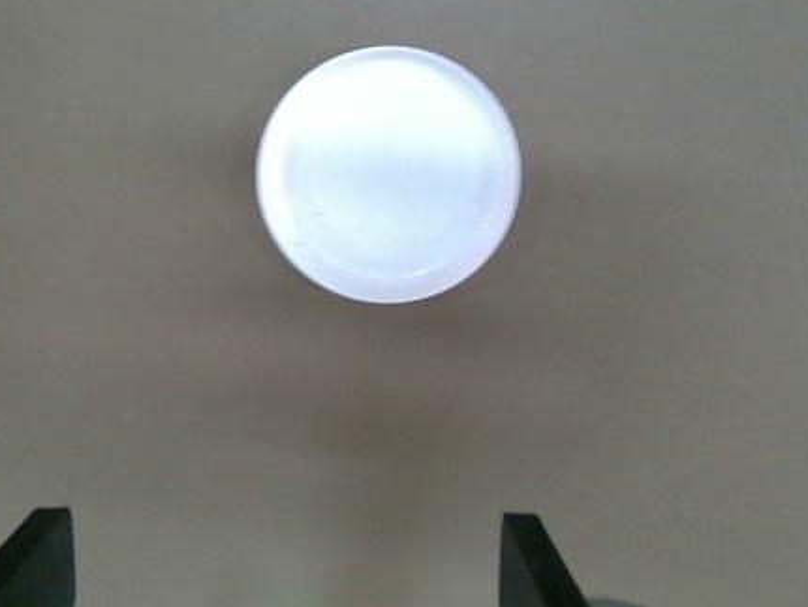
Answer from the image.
**Question:** Per the end effector's camera, does it need to go up or down to point at the white plate seen at [389, 175]?
[a] up
[b] down
**Answer:** [a]

**Question:** You're trying to reach the white plate seen at [389, 175]. Move left or right?
[a] right
[b] left
**Answer:** [a]

**Question:** how far is the white plate seen at [389, 175] in front of gripper along the direction its pointing
[a] 3.5 inches
[b] 14.9 inches
[c] 5.7 inches
[d] 9.2 inches
**Answer:** [b]

